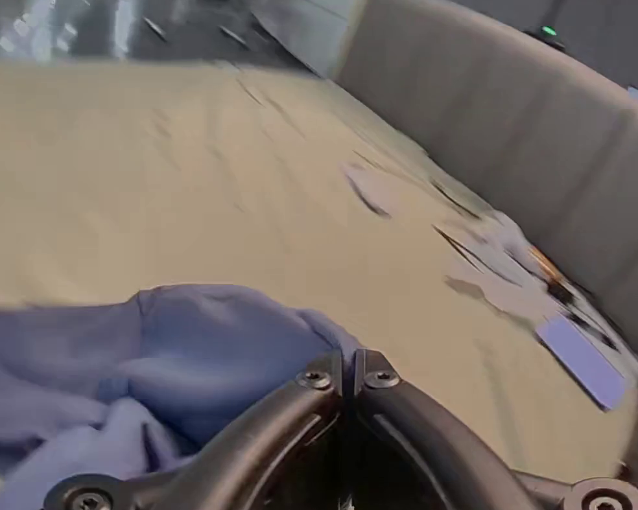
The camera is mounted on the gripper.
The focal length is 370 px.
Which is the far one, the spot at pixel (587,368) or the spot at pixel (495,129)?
The spot at pixel (495,129).
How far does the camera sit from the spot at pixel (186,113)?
616mm.
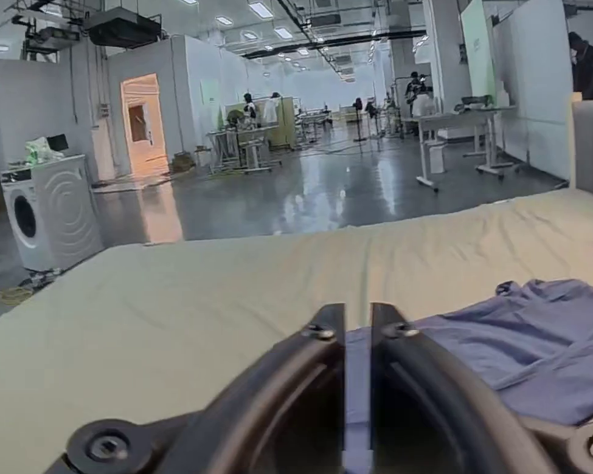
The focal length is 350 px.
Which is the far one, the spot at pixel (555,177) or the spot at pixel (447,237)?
The spot at pixel (555,177).
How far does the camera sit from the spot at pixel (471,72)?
3868mm.
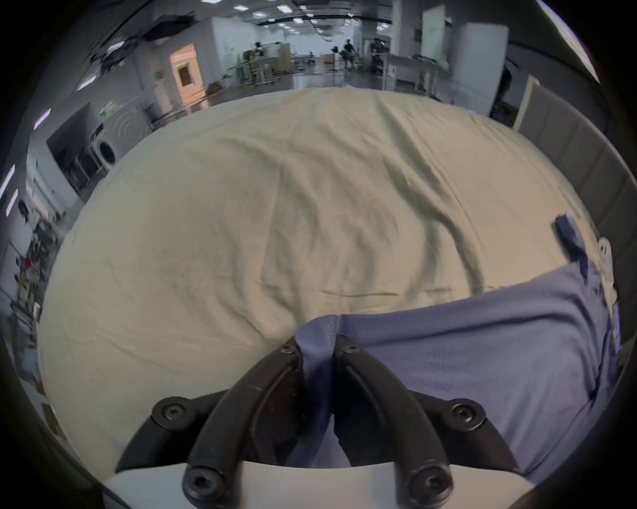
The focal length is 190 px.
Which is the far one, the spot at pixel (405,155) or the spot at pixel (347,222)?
The spot at pixel (405,155).
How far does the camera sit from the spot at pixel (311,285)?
133mm.
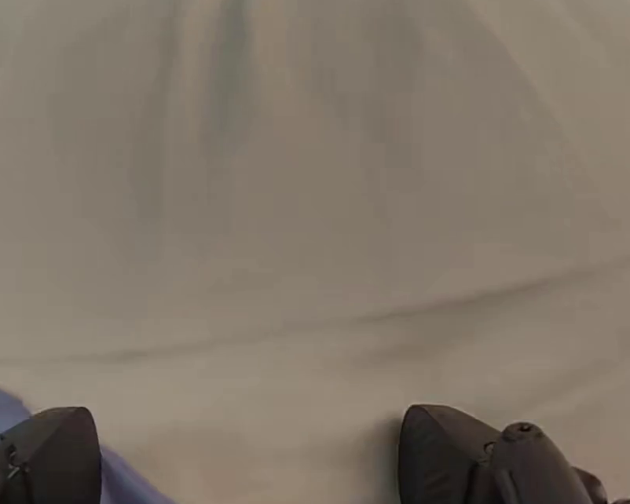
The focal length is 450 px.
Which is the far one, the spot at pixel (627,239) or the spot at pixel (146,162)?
The spot at pixel (146,162).
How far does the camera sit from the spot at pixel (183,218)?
127mm.
